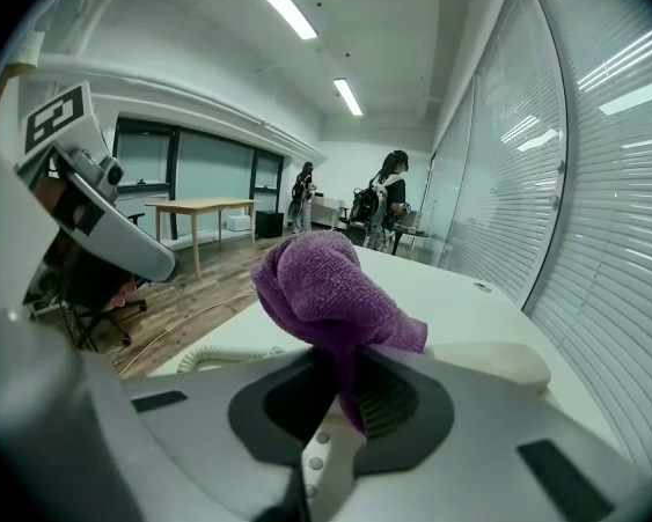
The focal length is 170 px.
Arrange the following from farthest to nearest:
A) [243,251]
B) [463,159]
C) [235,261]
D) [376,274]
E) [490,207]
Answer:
[243,251], [235,261], [463,159], [490,207], [376,274]

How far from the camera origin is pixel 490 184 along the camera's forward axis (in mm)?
638

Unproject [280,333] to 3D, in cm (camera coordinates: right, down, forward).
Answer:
(-5.7, 9.1, 20.9)

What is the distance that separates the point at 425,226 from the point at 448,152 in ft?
3.413

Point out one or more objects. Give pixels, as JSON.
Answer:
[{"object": "bunched purple cloth", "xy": [326, 291]}]

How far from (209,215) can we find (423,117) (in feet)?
16.844

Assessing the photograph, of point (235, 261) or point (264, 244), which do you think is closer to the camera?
point (235, 261)

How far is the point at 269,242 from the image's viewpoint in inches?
122.70

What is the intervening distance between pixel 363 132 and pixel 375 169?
1.058 m

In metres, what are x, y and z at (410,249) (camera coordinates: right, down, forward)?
(1.850, -0.250, 3.563)

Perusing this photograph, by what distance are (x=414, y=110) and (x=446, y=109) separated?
4.569ft

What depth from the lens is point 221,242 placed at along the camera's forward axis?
279.6 cm

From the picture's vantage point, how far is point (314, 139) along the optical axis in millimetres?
4023

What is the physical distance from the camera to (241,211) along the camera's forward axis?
3348mm

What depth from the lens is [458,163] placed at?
1.250 meters

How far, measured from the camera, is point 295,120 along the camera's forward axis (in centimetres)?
324.1

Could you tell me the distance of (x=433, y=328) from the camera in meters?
0.249

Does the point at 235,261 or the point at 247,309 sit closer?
the point at 247,309
